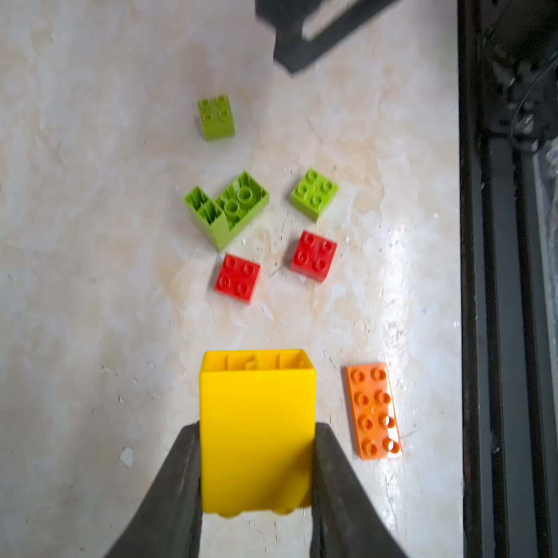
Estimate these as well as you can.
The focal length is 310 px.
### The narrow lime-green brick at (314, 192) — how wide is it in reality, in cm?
3 centimetres

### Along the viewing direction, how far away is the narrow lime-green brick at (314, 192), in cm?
28 centimetres

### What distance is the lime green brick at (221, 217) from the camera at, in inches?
9 inches

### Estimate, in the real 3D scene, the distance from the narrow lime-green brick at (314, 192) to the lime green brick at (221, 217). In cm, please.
9 centimetres

